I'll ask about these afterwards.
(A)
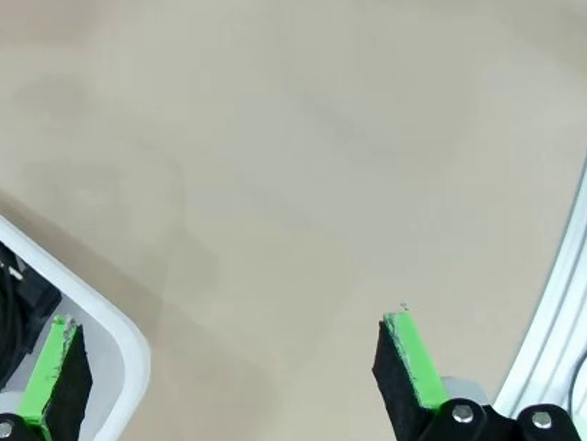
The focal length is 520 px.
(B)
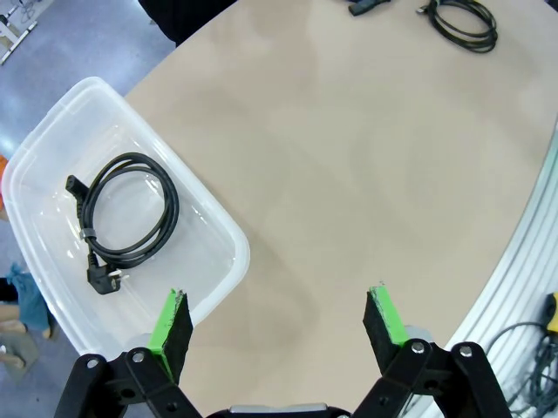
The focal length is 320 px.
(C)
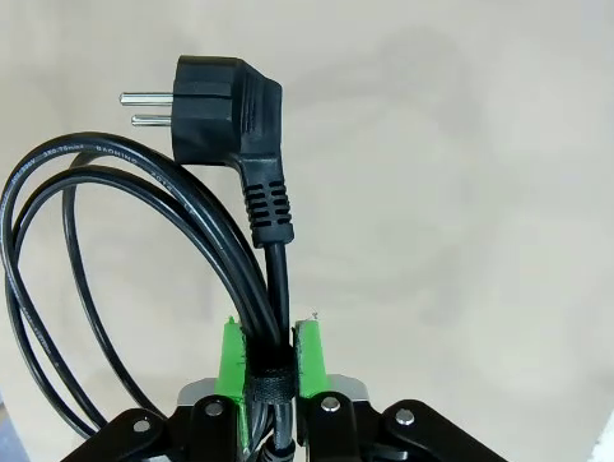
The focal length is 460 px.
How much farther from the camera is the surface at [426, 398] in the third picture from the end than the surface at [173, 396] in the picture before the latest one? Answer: 31mm.
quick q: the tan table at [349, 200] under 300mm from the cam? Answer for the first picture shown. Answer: No.
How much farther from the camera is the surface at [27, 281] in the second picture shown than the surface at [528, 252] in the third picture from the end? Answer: 806mm.
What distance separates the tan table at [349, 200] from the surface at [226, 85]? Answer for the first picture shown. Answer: 142mm.
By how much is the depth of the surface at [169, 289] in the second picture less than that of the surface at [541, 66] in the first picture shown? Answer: 64mm.
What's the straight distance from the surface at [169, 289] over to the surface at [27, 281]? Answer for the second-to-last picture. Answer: 1442mm.
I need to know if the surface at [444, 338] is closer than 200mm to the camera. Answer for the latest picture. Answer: No.
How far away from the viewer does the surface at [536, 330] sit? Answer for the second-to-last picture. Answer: 454mm.
